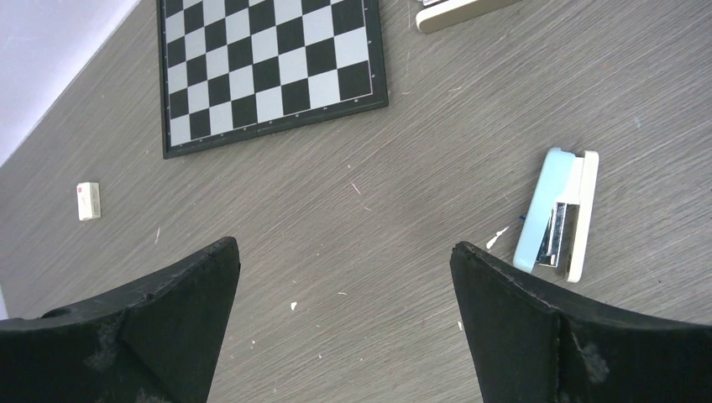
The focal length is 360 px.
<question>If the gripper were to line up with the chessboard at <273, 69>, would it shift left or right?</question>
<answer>For the chessboard at <273, 69>, it's left.</answer>
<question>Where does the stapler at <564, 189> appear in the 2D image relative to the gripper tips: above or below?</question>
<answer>The stapler at <564, 189> appears above the gripper tips in the 2D image.</answer>
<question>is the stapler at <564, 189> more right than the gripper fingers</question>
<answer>yes</answer>
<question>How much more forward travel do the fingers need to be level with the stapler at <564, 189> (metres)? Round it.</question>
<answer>Close to 0.11 m.</answer>
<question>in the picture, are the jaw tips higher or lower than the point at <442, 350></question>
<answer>The jaw tips are higher in the picture.</answer>
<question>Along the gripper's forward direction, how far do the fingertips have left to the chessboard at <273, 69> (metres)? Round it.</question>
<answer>0.30 m.</answer>
